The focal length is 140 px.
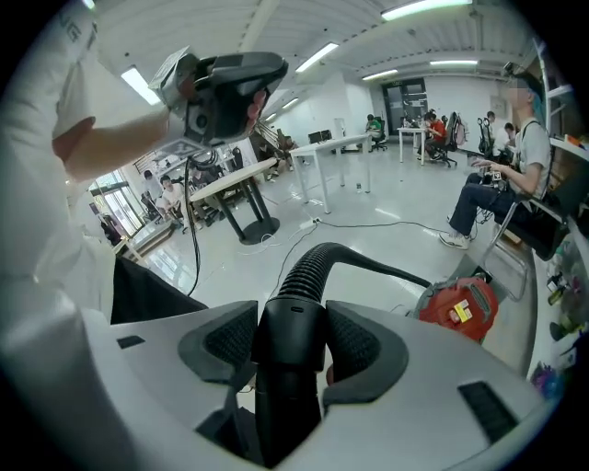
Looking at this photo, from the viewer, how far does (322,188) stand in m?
1.495

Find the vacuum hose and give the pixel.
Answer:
(308, 269)

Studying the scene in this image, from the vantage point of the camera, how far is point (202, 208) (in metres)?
2.611

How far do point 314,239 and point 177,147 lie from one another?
4.318ft

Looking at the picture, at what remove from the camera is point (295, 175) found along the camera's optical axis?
3703mm

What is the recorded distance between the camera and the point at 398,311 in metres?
0.624

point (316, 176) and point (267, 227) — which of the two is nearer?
point (267, 227)

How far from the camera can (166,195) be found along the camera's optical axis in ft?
7.417

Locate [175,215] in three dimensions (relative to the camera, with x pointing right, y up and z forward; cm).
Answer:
(-247.4, 33.0, 252.0)

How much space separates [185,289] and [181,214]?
1.952m

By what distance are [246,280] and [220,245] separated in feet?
2.974

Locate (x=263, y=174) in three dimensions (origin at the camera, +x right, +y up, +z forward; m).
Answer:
(-0.823, 1.827, 4.261)

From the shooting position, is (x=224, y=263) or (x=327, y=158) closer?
(x=224, y=263)

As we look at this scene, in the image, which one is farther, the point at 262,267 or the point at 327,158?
the point at 327,158

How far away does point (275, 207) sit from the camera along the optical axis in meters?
2.295

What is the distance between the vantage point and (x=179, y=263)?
1819mm

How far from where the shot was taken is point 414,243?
36.92 inches

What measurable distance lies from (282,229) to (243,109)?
1.558 m
